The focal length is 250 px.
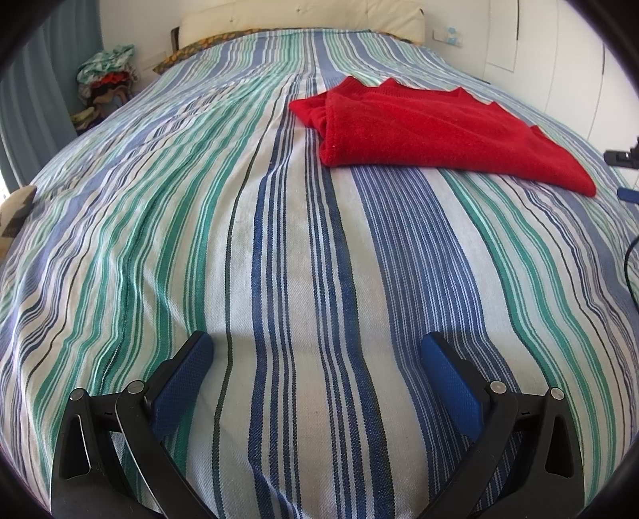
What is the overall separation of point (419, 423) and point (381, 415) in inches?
0.52

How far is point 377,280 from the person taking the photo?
0.329 ft

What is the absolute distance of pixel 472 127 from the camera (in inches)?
7.39

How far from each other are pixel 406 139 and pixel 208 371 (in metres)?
0.178

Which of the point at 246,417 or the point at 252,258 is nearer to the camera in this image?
the point at 246,417

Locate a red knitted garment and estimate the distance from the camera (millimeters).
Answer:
(431, 132), 149 millimeters

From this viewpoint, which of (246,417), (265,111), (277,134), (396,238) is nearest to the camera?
(246,417)

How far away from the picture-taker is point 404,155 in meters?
0.154

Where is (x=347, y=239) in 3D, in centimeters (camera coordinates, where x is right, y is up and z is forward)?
(1.4, 1.2, 11.5)

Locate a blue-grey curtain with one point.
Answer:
(36, 100)

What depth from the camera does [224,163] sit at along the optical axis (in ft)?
0.549

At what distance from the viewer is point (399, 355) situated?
81 millimetres

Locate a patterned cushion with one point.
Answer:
(15,215)

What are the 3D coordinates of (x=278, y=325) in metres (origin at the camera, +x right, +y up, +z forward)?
(-0.014, -0.023, 0.089)

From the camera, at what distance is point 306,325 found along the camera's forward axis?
89 mm

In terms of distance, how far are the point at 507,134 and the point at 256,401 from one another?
32.4 cm

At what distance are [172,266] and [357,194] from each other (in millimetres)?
107

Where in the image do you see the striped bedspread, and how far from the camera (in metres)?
(239, 239), 0.115 metres

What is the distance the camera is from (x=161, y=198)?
5.64 inches

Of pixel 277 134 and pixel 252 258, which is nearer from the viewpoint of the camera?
pixel 252 258

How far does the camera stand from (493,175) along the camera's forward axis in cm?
15.3

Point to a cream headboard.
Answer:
[303,15]
